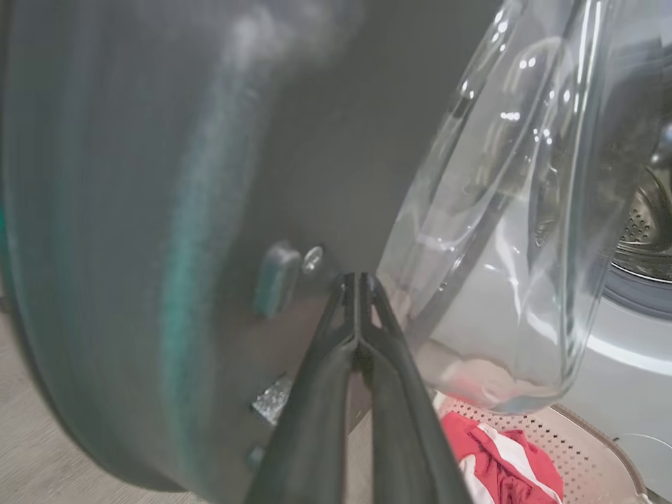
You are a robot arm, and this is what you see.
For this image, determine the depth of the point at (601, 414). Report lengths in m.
0.522 m.
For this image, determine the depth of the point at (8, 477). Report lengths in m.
0.485 m.
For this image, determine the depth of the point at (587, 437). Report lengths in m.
0.478 m.
